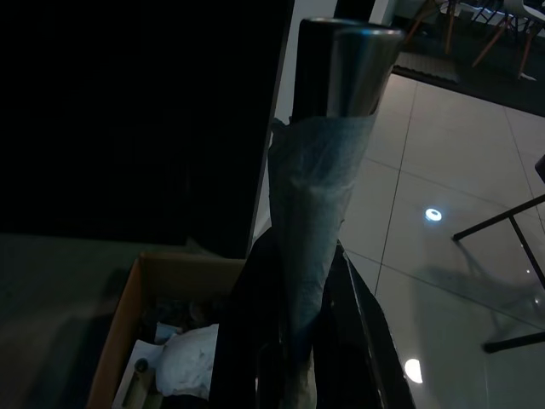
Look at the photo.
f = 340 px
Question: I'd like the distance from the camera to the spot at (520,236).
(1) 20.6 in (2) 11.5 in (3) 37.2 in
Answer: 3

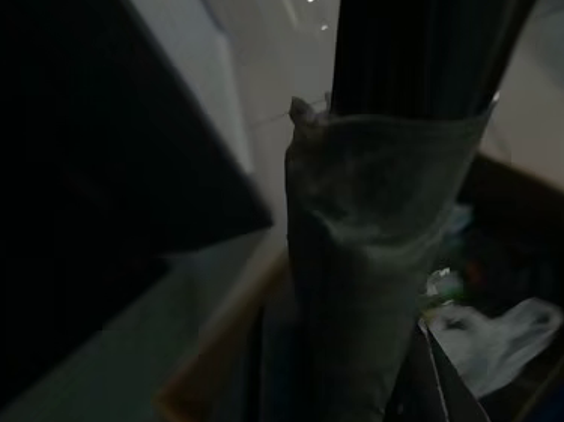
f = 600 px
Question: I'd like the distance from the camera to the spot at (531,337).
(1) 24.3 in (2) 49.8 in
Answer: 1

